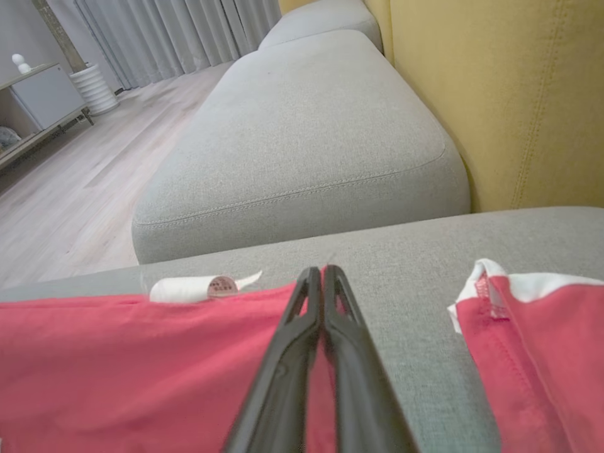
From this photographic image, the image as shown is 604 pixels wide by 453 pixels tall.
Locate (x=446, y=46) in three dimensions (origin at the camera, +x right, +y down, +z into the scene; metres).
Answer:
(0.240, -0.299, 0.520)

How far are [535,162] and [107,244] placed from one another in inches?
49.40

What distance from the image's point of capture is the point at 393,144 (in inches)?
17.83

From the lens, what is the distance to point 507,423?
104 mm

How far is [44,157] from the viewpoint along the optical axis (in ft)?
7.514

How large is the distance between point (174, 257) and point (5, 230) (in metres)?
1.571

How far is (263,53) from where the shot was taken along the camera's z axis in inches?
45.11

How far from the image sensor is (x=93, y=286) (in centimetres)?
34.7

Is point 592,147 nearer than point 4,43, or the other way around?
point 592,147

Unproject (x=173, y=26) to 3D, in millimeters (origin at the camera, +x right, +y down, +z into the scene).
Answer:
(-1216, -1892, 3111)

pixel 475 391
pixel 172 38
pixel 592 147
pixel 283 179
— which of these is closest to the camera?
pixel 475 391

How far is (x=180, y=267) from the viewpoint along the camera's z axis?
33.6 cm

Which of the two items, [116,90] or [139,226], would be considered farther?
[116,90]

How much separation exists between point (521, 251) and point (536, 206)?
178 millimetres

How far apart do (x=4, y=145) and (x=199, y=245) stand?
2.501 metres

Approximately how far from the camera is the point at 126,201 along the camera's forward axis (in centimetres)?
136.9

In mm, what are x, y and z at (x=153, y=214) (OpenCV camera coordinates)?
(-230, -17, 498)

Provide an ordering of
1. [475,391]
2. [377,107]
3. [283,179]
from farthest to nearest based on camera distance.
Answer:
[377,107] > [283,179] > [475,391]

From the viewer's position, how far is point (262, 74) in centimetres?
89.1

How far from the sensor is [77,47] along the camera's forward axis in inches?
116.38

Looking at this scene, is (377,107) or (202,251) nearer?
(202,251)

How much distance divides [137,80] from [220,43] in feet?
3.349

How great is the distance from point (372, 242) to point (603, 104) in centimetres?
25.8
